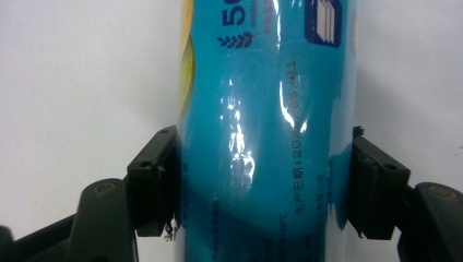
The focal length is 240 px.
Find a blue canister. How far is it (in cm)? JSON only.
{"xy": [268, 83], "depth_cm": 5.1}
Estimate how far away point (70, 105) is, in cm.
12.7
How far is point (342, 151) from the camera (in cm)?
6.0
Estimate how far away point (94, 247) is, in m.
0.046
